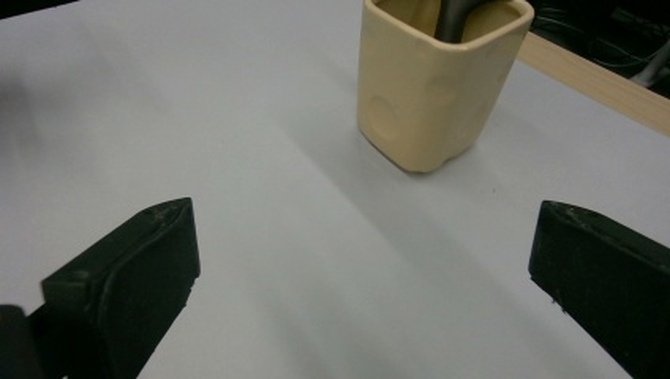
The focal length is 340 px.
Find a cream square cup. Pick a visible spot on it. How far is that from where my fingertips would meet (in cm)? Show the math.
Where the fingertips would meet: at (361, 209), depth ≈ 11.2 cm
Cream square cup: at (432, 82), depth ≈ 19.4 cm
Forward = object depth - fingertip depth = 19.4 - 11.2 = 8.2 cm
Right of the fingertips ≈ 4.6 cm
Down from the fingertips ≈ -6.6 cm
Total distance = sqrt(forward^2 + right^2 + down^2) = sqrt(8.2^2 + 4.6^2 + (-6.6)^2) = 11.5 cm
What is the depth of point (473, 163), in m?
0.272
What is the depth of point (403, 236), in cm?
23.5
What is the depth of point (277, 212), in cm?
24.8
